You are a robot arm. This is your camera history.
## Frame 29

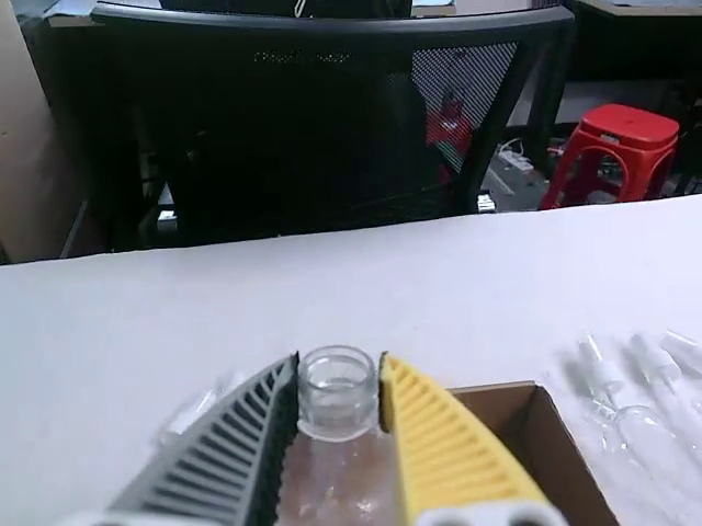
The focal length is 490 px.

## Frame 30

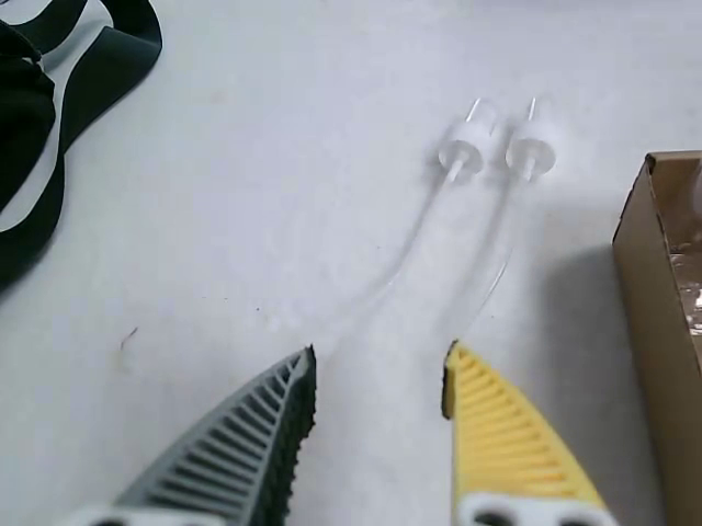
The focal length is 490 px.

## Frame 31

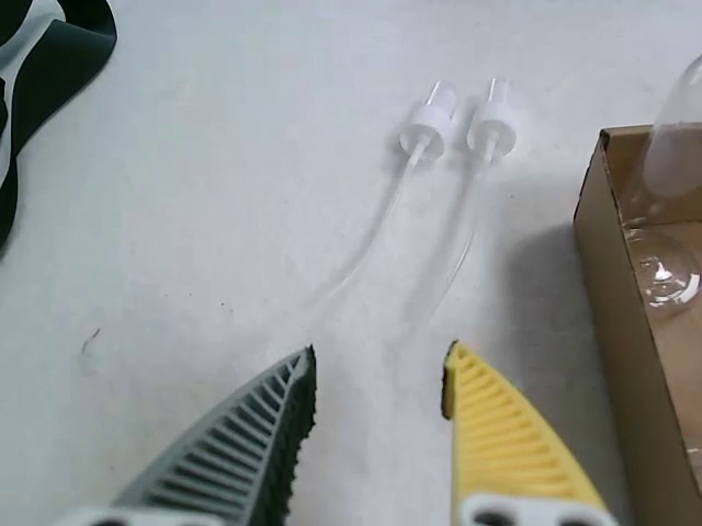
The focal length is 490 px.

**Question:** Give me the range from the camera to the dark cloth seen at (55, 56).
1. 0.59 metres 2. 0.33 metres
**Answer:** 2

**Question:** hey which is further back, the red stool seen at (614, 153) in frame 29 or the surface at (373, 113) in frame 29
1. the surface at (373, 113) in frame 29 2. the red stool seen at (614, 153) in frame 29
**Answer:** 2

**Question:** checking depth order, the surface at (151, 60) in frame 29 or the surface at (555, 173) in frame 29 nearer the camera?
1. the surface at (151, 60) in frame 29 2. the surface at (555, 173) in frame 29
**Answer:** 1

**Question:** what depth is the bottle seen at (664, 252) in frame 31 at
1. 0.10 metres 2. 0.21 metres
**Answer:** 2

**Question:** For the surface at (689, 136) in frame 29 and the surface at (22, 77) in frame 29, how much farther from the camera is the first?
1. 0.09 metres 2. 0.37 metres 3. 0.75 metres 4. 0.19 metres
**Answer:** 3

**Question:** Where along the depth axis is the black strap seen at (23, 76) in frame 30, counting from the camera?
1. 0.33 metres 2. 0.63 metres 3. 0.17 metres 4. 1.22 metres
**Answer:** 1

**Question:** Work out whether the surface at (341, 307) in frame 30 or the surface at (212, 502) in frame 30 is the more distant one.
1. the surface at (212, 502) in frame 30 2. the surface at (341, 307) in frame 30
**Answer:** 2

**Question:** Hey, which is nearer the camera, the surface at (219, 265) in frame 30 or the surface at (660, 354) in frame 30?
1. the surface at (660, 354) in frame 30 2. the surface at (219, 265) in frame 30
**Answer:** 1

